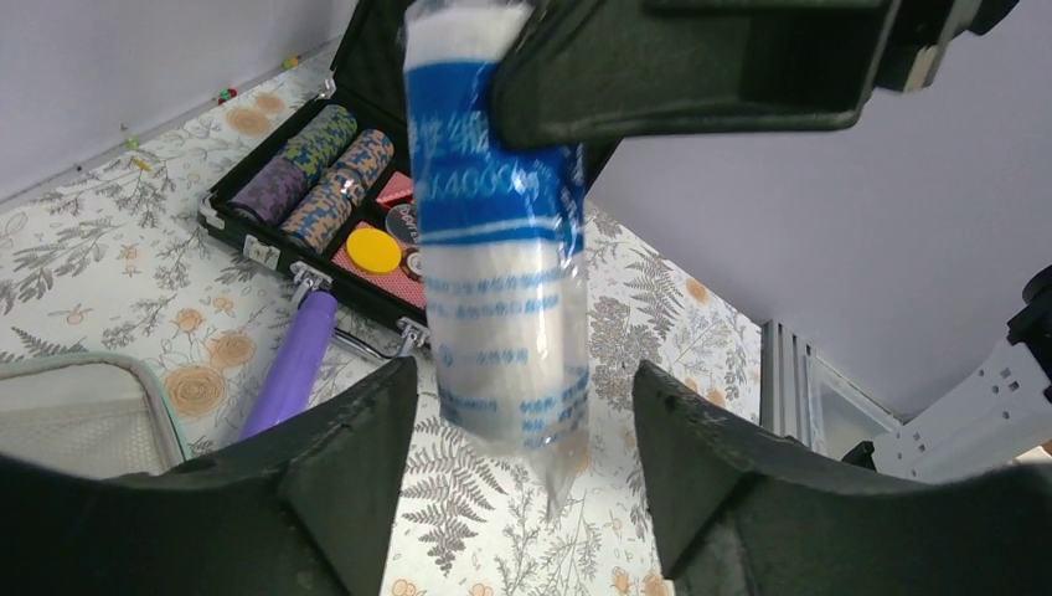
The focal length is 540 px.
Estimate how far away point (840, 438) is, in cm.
74.4
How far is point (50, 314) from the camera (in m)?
0.355
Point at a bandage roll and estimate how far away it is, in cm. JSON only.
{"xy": [503, 248], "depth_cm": 10.1}
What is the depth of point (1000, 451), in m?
0.395
